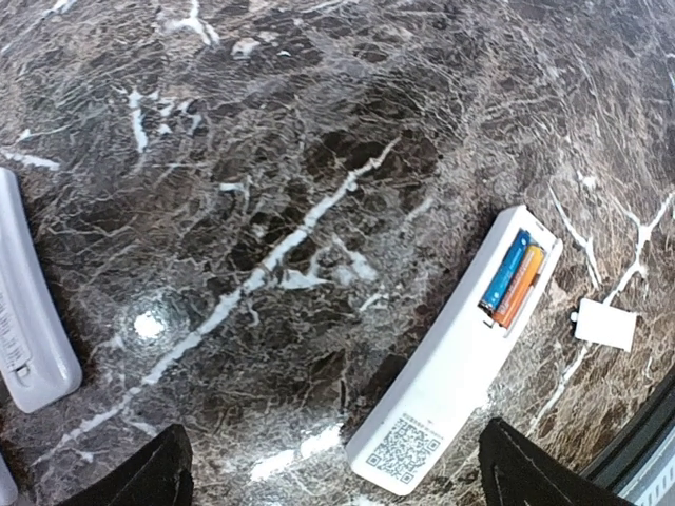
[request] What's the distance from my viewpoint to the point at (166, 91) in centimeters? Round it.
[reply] I'd say 17 centimeters.
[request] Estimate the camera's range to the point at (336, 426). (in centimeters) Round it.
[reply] Roughly 16 centimeters.
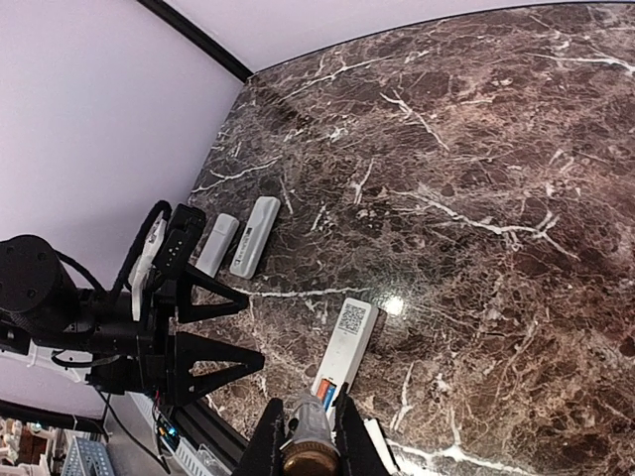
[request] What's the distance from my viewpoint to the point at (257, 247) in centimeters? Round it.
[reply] I'd say 50 centimeters.
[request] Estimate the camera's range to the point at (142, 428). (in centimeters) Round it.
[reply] Roughly 55 centimeters.
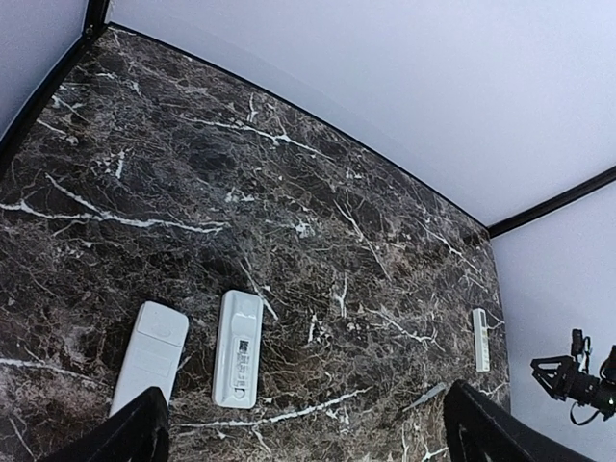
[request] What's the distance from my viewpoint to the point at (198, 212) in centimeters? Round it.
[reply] I'd say 39 centimeters.
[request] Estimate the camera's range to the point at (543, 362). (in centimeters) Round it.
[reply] Roughly 48 centimeters.
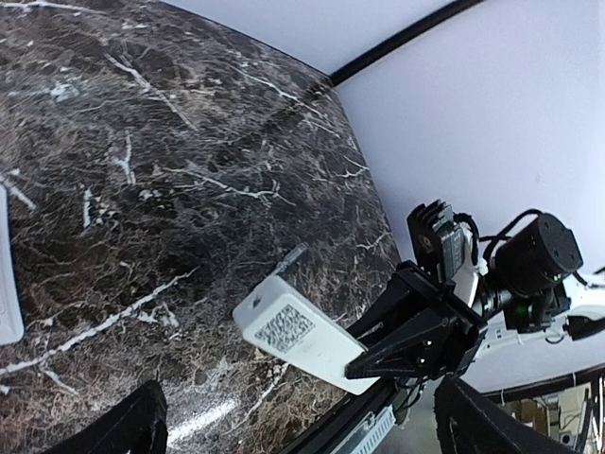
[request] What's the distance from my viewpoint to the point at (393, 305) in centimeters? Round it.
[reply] I'd say 24 centimeters.
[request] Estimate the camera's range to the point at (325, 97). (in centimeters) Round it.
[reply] Roughly 78 centimeters.
